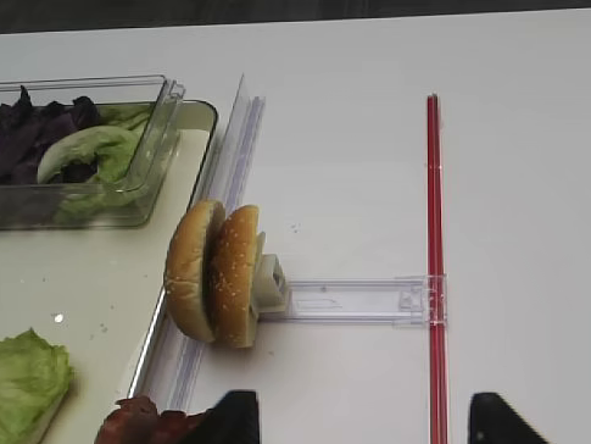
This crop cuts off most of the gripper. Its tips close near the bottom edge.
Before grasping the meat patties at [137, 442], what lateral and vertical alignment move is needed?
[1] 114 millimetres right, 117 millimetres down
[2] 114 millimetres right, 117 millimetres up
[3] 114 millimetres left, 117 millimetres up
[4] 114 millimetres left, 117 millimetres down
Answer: [4] 114 millimetres left, 117 millimetres down
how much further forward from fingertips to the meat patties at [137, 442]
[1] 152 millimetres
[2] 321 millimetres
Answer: [1] 152 millimetres
